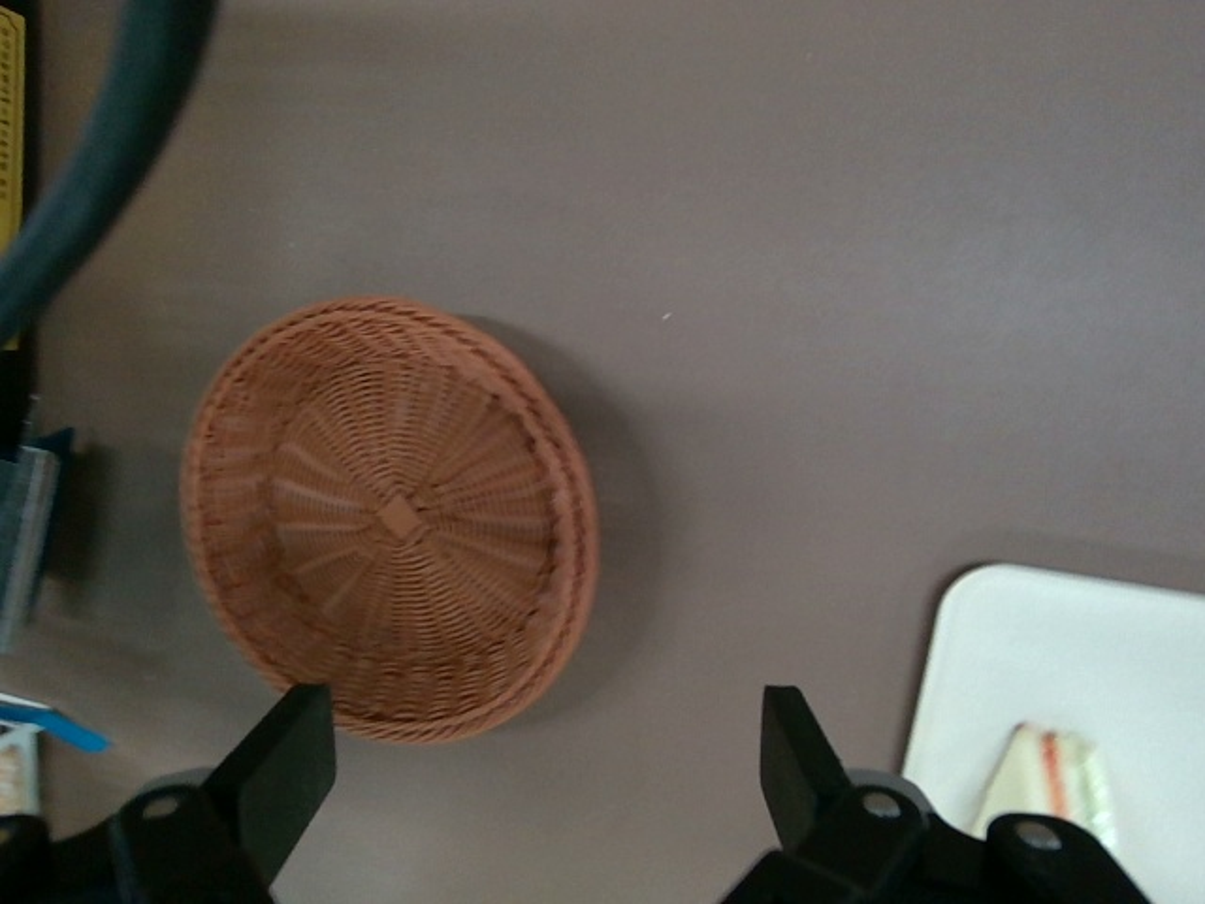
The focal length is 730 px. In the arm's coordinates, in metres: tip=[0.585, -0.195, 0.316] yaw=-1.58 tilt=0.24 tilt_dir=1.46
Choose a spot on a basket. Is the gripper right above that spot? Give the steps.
Basket: pixel (385, 518)
Where the gripper would land: (701, 474)
Offset right in the picture ≈ -0.218 m
Offset up in the picture ≈ -0.034 m
Picture right, in the arm's axes = (cos(yaw), sin(yaw)) = (cos(-1.58), sin(-1.58)) = (-0.009, -1.000)
Picture up, in the arm's axes = (-sin(yaw), cos(yaw)) = (1.000, -0.009)
Move = offset right * picture right + offset up * picture up = -0.218 * (-0.009, -1.000) + (-0.034) * (1.000, -0.009) = (-0.032, 0.218) m
Target = tip + move = (0.585, -0.195) + (-0.032, 0.218) = (0.553, 0.023) m
Distance to move = sqrt((-0.032)^2 + 0.218^2) = 0.220 m
Lined up (within 0.02 m)? 0.220 >= 0.02, so no
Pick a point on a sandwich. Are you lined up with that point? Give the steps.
Sandwich: pixel (1066, 778)
Where the gripper would land: (701, 474)
Offset right in the picture ≈ 0.215 m
Offset up in the picture ≈ -0.171 m
Picture right, in the arm's axes = (cos(yaw), sin(yaw)) = (cos(-1.58), sin(-1.58)) = (-0.009, -1.000)
Picture up, in the arm's axes = (-sin(yaw), cos(yaw)) = (1.000, -0.009)
Move = offset right * picture right + offset up * picture up = 0.215 * (-0.009, -1.000) + (-0.171) * (1.000, -0.009) = (-0.173, -0.213) m
Target = tip + move = (0.585, -0.195) + (-0.173, -0.213) = (0.412, -0.408) m
Distance to move = sqrt((-0.173)^2 + (-0.213)^2) = 0.274 m
Lined up (within 0.02 m)? 0.274 >= 0.02, so no
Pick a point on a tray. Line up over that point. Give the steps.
Tray: pixel (1076, 688)
Where the gripper would land: (701, 474)
Offset right in the picture ≈ 0.224 m
Offset up in the picture ≈ -0.125 m
Picture right, in the arm's axes = (cos(yaw), sin(yaw)) = (cos(-1.58), sin(-1.58)) = (-0.009, -1.000)
Picture up, in the arm's axes = (-sin(yaw), cos(yaw)) = (1.000, -0.009)
Move = offset right * picture right + offset up * picture up = 0.224 * (-0.009, -1.000) + (-0.125) * (1.000, -0.009) = (-0.127, -0.223) m
Target = tip + move = (0.585, -0.195) + (-0.127, -0.223) = (0.458, -0.418) m
Distance to move = sqrt((-0.127)^2 + (-0.223)^2) = 0.257 m
Lined up before the move (within 0.02 m)? 0.257 >= 0.02, so no
